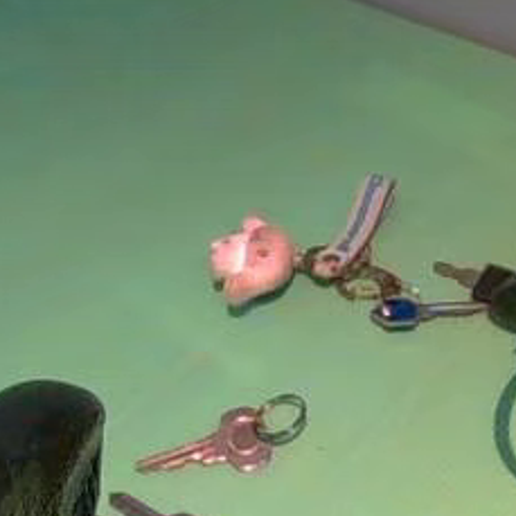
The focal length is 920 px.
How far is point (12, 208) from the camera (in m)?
0.457
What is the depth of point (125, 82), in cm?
53.0
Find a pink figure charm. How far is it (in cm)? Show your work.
Location: (253, 260)
Opposite edges: (215, 279), (288, 239)
Size in pixels = sqrt((288 - 215)^2 + (279 - 239)^2) = 83 px
True size ≈ 3.7 cm
Depth = focal length * true size / size in pixels = 920 * 3.7 / 83 = 41.0 cm
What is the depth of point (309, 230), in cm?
43.7
